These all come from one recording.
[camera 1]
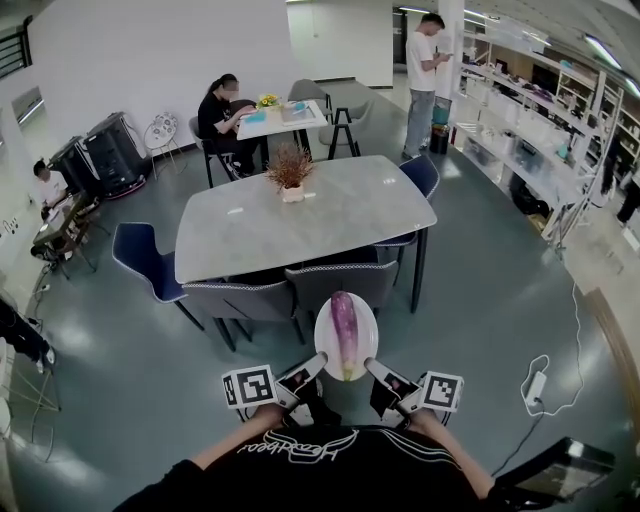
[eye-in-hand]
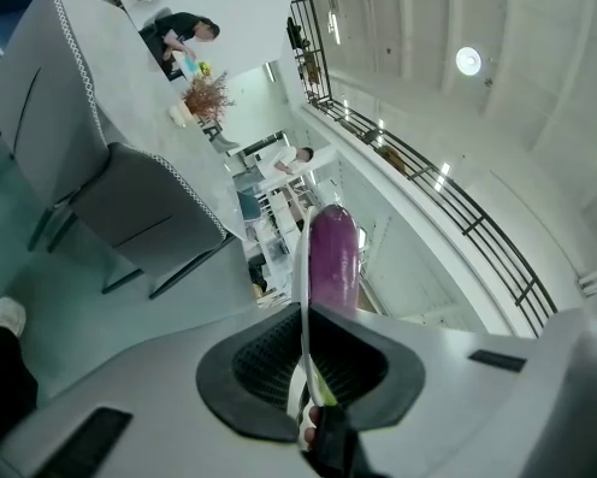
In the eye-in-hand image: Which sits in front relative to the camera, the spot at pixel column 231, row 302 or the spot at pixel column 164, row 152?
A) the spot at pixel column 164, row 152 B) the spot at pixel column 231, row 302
A
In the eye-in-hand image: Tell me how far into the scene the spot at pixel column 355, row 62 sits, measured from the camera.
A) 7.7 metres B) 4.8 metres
B
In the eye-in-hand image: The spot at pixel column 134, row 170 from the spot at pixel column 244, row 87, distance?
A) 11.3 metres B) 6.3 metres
B
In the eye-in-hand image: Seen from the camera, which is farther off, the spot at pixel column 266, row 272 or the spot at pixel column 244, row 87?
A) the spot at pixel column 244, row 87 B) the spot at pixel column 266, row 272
A
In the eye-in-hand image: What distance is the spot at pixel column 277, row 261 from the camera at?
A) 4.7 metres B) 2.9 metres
B
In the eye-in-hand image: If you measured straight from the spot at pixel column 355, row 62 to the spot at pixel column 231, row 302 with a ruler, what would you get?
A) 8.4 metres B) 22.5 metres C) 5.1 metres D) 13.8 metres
A
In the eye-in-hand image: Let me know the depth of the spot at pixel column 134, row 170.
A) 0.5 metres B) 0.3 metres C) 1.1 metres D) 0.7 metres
B
